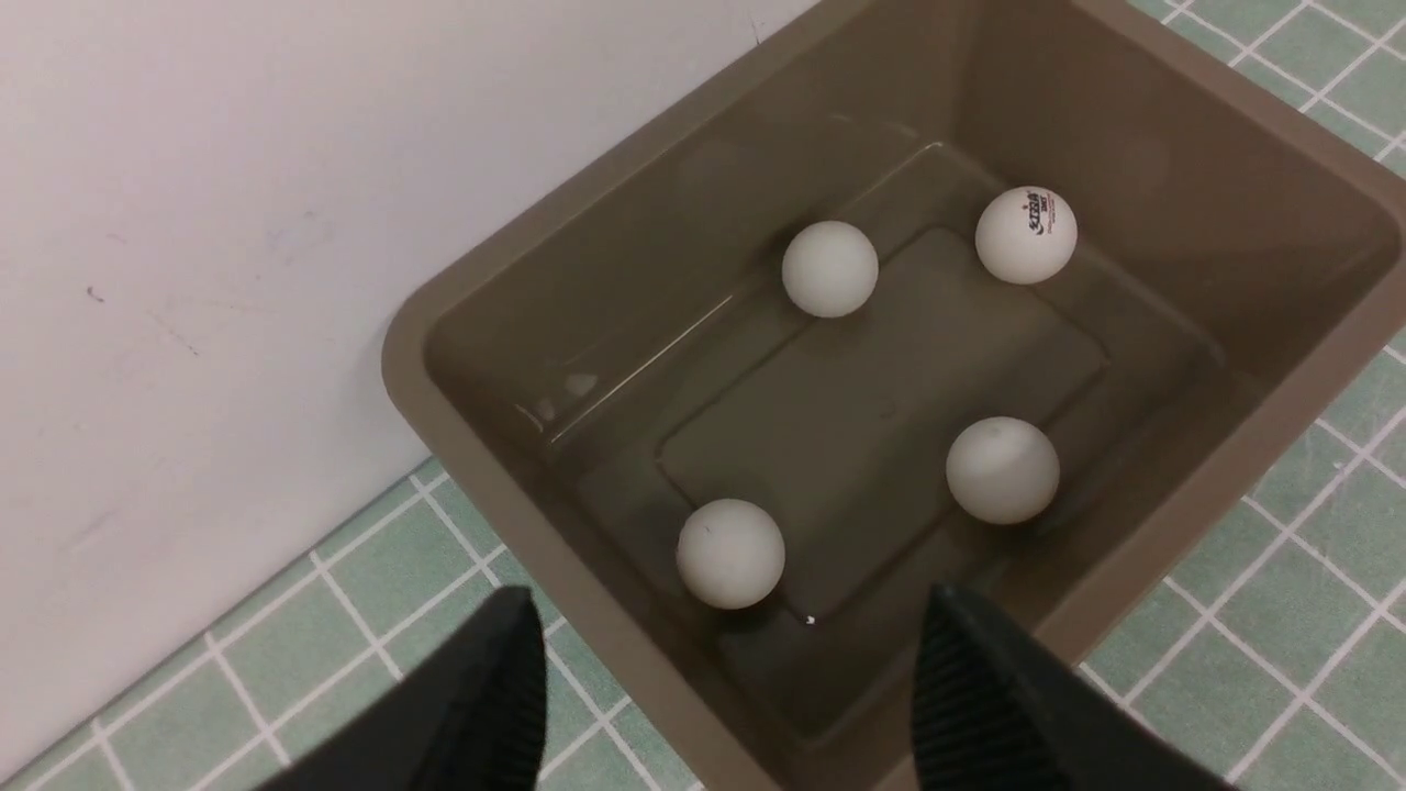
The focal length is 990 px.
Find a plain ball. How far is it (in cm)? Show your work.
Position in the image: (1003, 459)
Edge pixels: (946, 470), (1059, 470)
Apparent size = 1059 - 946 = 113 px
Actual size ≈ 4.0 cm
Depth = focal length × actual size / apparent size = 990 × 4.0 / 113 = 35.0 cm
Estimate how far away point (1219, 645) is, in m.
0.361
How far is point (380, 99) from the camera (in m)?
0.265
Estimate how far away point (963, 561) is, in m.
0.379
